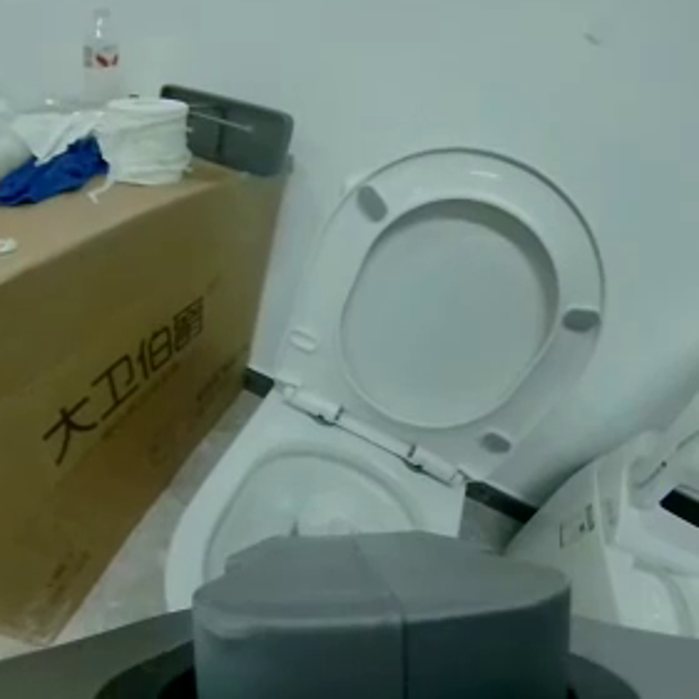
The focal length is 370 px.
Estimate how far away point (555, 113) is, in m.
0.474
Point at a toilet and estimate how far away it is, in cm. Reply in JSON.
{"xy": [446, 319], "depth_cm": 44.7}
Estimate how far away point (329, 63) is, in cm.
50.8
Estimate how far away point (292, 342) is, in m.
0.500
